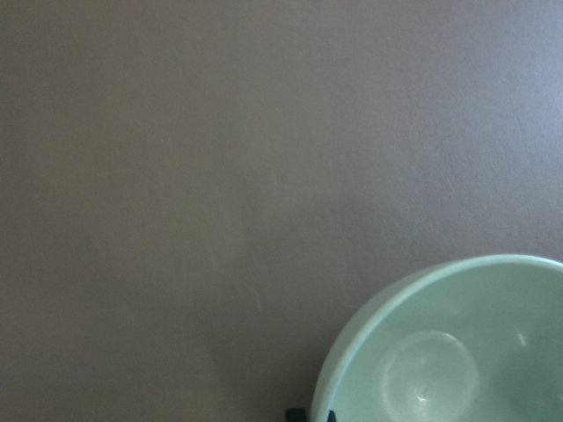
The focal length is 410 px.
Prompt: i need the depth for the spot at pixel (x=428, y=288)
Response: about 17.1 cm

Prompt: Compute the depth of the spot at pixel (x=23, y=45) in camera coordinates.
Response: about 18.0 cm

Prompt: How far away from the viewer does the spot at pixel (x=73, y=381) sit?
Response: about 17.4 cm

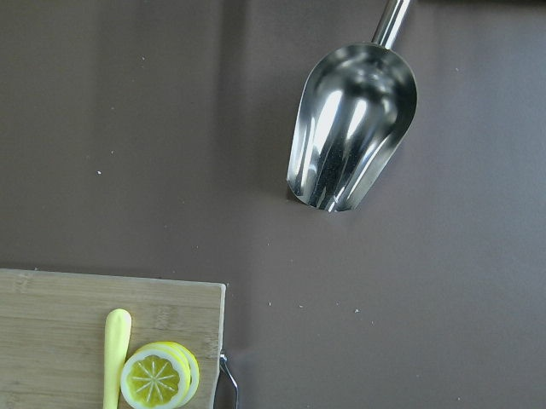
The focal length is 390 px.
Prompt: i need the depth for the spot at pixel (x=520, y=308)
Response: about 36.3 cm

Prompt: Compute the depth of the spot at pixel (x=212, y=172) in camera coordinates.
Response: about 37.8 cm

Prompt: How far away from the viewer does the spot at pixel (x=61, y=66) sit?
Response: about 38.8 cm

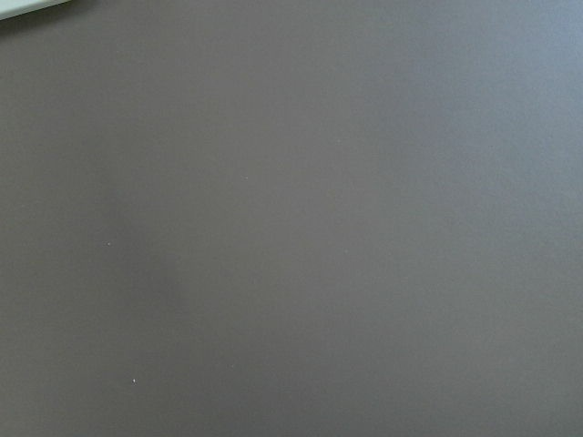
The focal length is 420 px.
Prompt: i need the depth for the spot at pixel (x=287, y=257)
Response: about 31.4 cm

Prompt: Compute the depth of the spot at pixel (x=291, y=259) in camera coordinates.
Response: about 31.4 cm

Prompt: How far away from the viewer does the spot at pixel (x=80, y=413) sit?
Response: about 29.1 cm

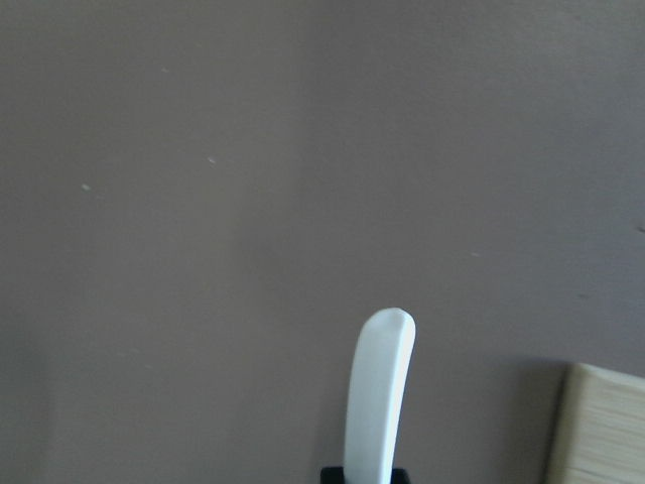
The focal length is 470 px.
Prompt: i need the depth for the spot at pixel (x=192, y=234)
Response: about 22.8 cm

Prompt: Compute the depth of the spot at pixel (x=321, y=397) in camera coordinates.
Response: about 21.5 cm

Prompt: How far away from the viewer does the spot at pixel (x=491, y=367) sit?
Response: about 19.9 cm

